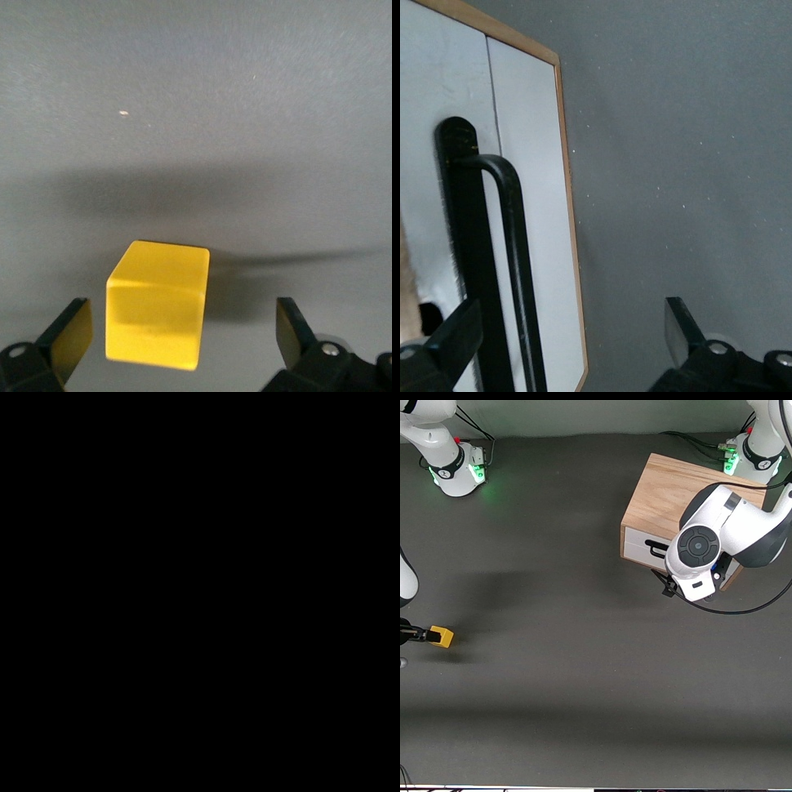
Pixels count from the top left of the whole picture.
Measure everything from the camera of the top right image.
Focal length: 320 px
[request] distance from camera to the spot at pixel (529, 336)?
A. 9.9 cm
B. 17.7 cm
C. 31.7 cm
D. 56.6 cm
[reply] B.
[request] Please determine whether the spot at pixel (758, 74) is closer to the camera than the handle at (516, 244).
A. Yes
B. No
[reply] B.
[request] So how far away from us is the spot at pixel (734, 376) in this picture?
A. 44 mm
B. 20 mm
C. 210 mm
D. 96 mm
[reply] D.
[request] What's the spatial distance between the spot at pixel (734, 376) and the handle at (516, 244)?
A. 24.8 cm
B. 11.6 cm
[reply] B.
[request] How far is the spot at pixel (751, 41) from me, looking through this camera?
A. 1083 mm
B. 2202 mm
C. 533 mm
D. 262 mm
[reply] D.
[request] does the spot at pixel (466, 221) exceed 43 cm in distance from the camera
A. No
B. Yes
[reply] A.
